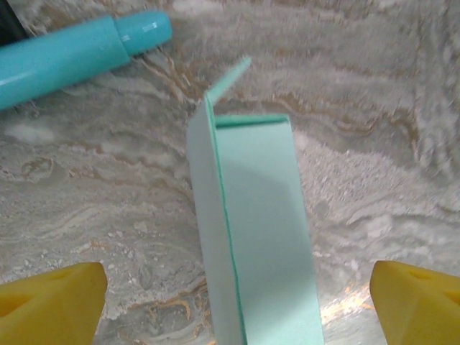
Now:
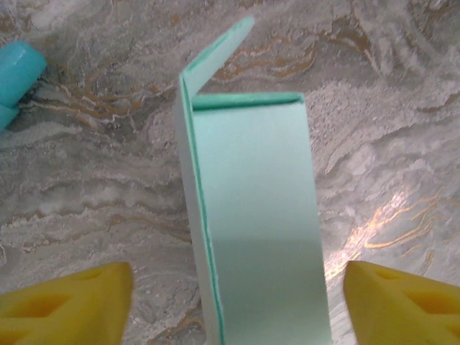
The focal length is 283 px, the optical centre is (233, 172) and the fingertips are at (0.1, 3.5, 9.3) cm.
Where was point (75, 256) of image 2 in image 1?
[109, 198]
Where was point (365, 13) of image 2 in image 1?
[422, 113]
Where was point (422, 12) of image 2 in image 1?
out of view
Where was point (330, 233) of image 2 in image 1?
[331, 276]
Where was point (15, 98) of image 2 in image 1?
[137, 52]
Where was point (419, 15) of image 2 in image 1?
out of view
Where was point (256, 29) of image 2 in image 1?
[337, 88]
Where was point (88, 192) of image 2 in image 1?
[148, 150]
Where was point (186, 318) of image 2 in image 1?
[177, 298]
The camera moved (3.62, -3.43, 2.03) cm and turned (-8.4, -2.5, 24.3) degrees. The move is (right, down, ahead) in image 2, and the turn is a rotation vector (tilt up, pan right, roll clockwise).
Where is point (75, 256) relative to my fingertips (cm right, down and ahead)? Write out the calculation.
Match in image 1: (109, 198)
Lens distortion: small
With the camera's turn undone = (109, 198) rotated by (8.4, 2.5, -24.3) degrees = (137, 202)
Disparity in x = 137 − 75 = 62 px
Pixels from centre = 137 − 233 = -96 px
Depth = (focal length × move right − pixels from centre × move ahead) ÷ disparity = (283 × 3.62 − (-96) × 2.03) ÷ 62 = (1024.46 − (-194.88)) ÷ 62 = 1219.34 ÷ 62 = 19.7 cm
Right of the camera ≈ -11.2 cm
Down from the camera ≈ 5.9 cm
Offset = (right, down, depth) − fingertips = (-11.2, 5.9, 19.7) − (0.1, 3.5, 9.3) = (-11.3, 2.4, 10.4) cm
Between the fingers? no
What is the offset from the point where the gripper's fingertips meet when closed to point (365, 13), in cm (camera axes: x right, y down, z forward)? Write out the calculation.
Match in image 1: (422, 113)
Lens distortion: small
With the camera's turn undone = (422, 113) rotated by (8.4, 2.5, -24.3) degrees = (399, -17)
Disparity in x = 399 − 365 = 34 px
Pixels from centre = 399 − 233 = 166 px
Depth = (focal length × move right − pixels from centre × move ahead) ÷ disparity = (283 × 3.62 − 166 × 2.03) ÷ 34 = (1024.46 − 336.98) ÷ 34 = 687.48 ÷ 34 = 20.2 cm
Right of the camera ≈ 9.5 cm
Down from the camera ≈ -11.6 cm
Offset = (right, down, depth) − fingertips = (9.5, -11.6, 20.2) − (0.1, 3.5, 9.3) = (9.4, -15.1, 10.9) cm
Between the fingers? no
